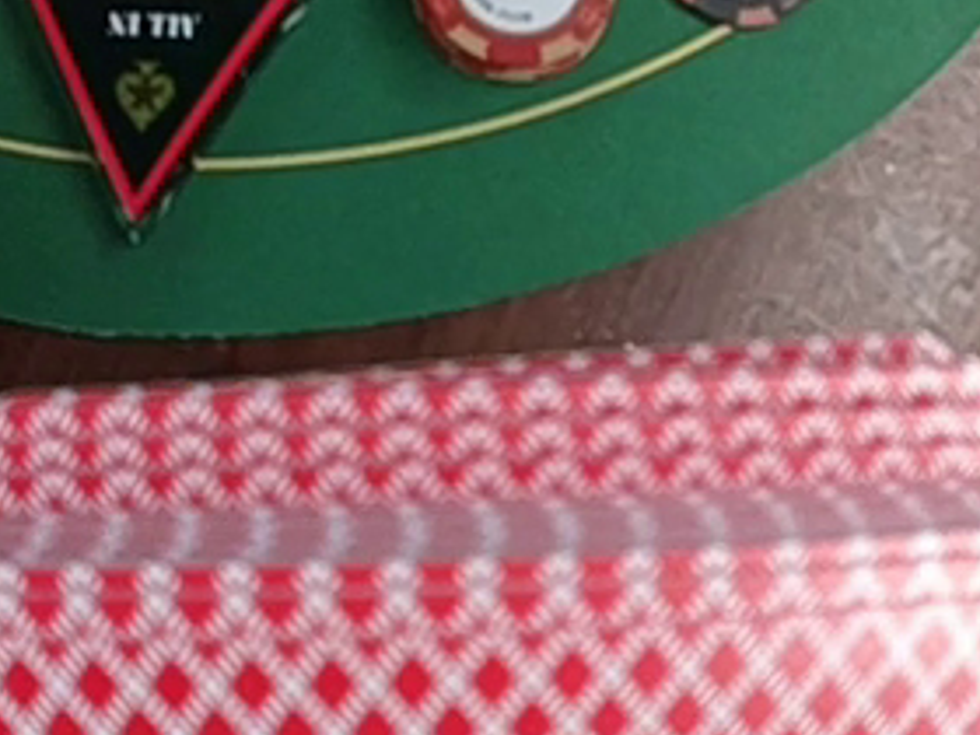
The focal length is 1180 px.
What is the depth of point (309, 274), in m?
0.242
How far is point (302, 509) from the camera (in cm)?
6.1
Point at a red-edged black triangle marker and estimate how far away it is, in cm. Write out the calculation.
Location: (159, 43)
Edge pixels: (75, 101), (302, 8)
Apparent size = √((302 − 75)² + (101 − 8)²) = 245 px
Real size ≈ 5.0 cm
Distance from the camera = focal length × real size ÷ apparent size = 1180 × 5.0 ÷ 245 = 24.1 cm
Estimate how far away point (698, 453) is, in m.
0.065
